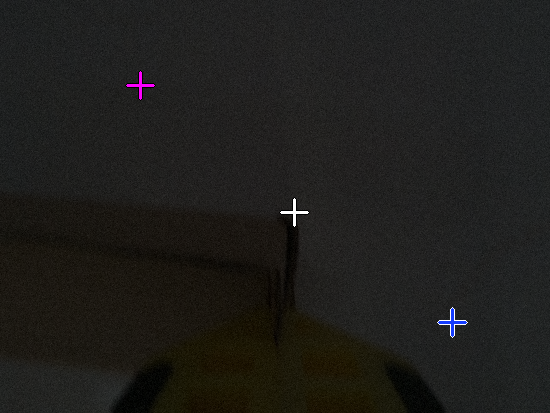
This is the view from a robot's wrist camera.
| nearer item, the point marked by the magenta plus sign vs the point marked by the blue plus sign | point marked by the blue plus sign |
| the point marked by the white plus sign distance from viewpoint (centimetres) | 27.1 |
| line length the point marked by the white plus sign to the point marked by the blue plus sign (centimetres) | 13.8 |
